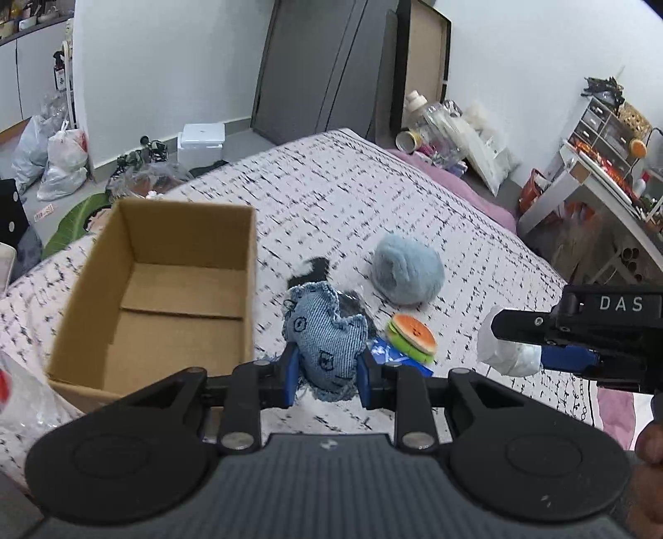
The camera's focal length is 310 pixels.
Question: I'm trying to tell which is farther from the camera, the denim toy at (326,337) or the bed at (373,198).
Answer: I'd go with the bed.

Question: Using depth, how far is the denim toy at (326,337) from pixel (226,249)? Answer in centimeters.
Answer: roughly 22.8 cm

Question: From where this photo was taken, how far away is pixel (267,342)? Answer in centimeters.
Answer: That's 31.0 cm.

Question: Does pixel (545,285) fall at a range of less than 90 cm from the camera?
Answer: Yep.

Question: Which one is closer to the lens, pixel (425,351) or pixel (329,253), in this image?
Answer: Pixel (425,351) is closer.

